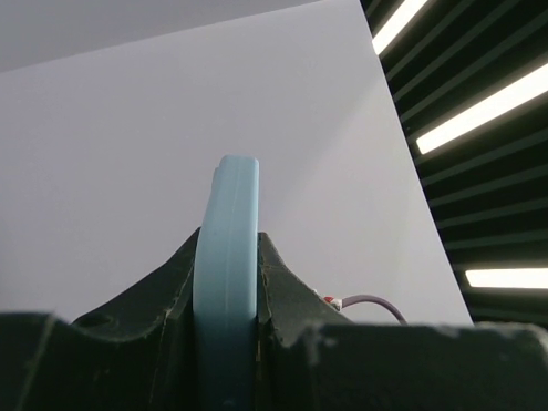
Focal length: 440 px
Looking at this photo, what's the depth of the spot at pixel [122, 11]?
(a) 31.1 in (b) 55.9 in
a

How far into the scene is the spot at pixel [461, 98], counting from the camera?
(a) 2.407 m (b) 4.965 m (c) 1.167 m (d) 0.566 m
a

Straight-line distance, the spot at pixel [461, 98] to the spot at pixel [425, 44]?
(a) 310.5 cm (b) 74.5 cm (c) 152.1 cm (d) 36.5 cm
d

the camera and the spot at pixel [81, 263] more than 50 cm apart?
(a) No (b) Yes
b

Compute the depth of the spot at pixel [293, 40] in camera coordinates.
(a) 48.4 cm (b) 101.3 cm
b

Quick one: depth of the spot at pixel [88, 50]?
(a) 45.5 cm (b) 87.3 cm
b

